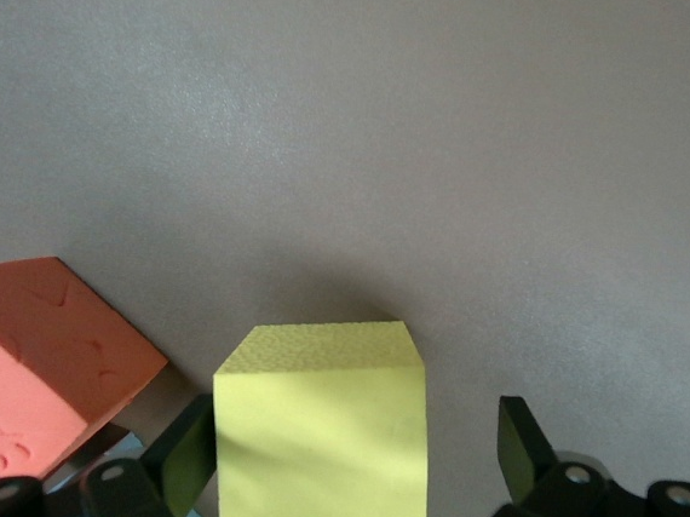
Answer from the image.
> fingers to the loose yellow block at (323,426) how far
1.4 in
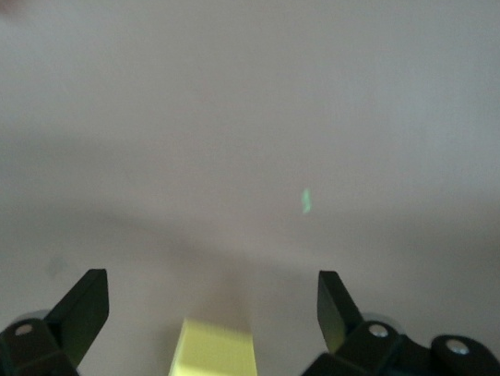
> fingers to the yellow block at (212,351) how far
5.8 in
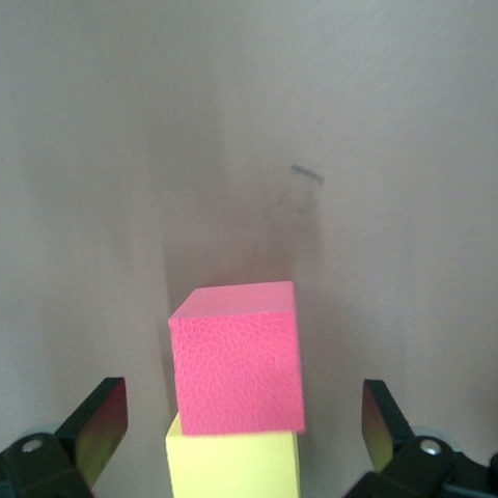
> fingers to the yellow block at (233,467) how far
1.9 in
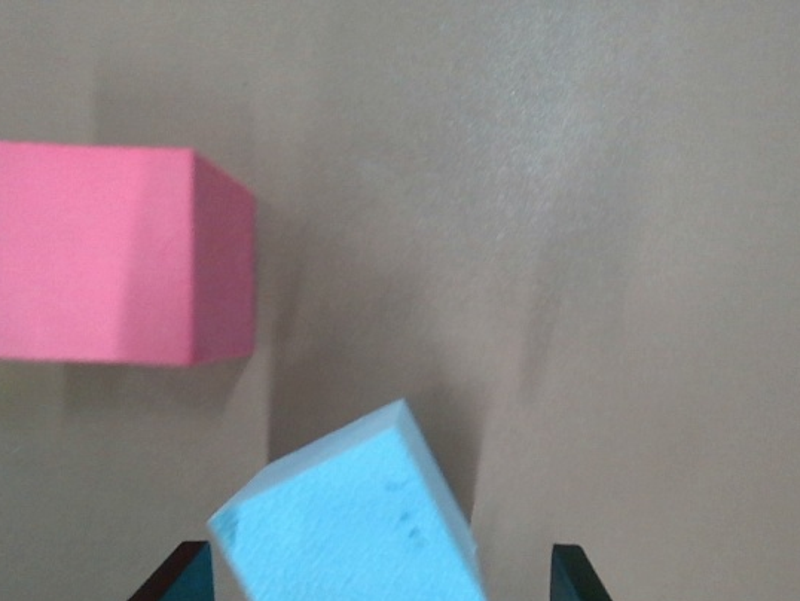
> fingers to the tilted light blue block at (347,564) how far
0.5 in
